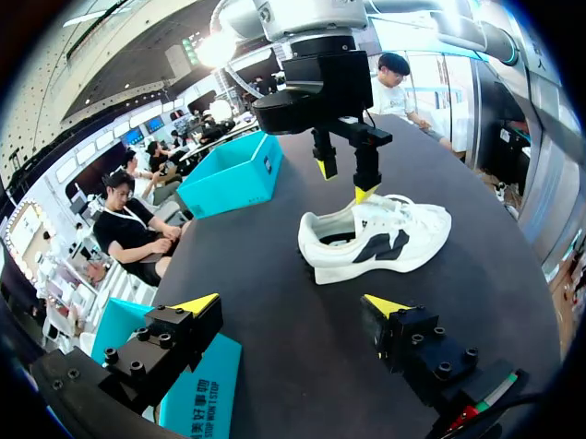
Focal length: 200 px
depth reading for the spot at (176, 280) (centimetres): 45
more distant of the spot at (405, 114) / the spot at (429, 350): spot at (405, 114)
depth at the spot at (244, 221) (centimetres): 55
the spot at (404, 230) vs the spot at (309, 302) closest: spot at (404, 230)
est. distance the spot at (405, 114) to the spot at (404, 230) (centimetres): 151
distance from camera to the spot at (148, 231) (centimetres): 109
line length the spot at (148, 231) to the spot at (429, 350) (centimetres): 149
